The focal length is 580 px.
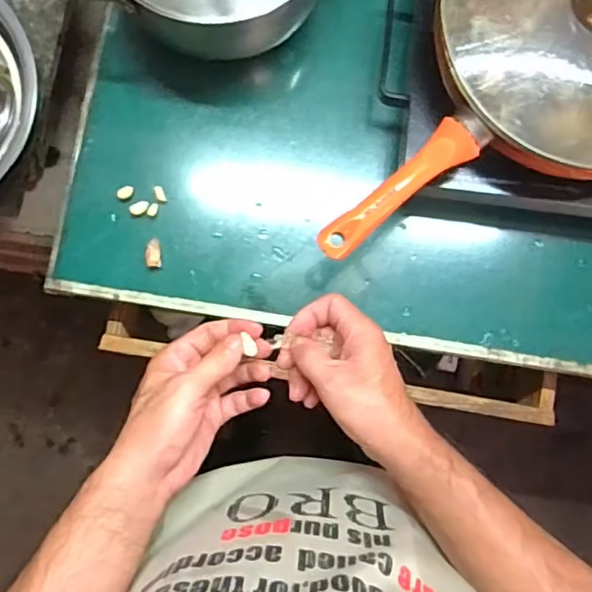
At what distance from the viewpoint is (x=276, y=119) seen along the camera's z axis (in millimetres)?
617

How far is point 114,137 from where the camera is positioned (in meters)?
0.606

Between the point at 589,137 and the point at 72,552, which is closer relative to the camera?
the point at 72,552

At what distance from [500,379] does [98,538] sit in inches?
21.48

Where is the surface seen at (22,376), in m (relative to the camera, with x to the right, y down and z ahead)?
(-0.655, 0.192, 1.422)

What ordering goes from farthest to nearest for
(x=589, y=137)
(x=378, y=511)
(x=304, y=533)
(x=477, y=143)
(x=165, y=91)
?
(x=165, y=91) > (x=589, y=137) > (x=477, y=143) > (x=378, y=511) > (x=304, y=533)

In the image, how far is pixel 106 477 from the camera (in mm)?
398

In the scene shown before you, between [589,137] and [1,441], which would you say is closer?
[589,137]

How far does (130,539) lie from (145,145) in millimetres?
384

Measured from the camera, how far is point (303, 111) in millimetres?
627

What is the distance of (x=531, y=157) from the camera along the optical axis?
509 mm

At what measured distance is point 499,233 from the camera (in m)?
0.623

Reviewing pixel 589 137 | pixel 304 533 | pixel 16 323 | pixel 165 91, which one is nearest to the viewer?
pixel 304 533

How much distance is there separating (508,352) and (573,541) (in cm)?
111.8

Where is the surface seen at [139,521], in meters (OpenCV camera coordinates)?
(-0.107, 0.155, 0.406)

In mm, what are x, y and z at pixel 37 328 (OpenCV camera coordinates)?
(-619, 77, 1415)

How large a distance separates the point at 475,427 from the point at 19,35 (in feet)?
3.875

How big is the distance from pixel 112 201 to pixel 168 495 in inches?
12.66

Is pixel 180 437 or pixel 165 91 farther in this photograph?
pixel 165 91

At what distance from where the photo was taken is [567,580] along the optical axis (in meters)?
0.357

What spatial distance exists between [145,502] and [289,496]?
0.099 meters

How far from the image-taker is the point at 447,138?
492 millimetres

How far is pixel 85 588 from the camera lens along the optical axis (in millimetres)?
378
